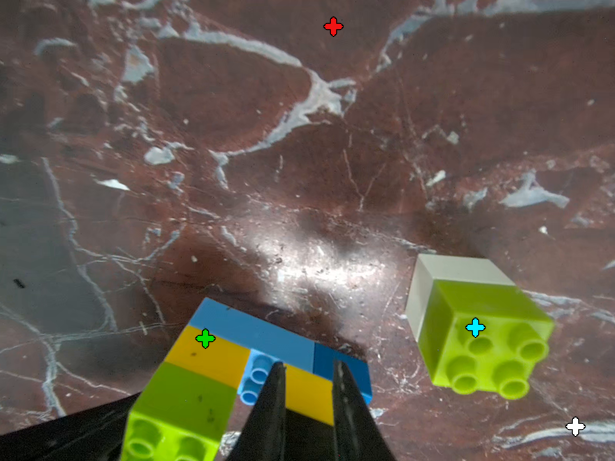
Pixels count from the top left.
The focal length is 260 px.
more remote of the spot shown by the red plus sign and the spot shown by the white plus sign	the spot shown by the white plus sign
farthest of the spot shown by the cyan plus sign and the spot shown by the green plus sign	the spot shown by the green plus sign
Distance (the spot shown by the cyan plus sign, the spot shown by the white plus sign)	14.6 centimeters
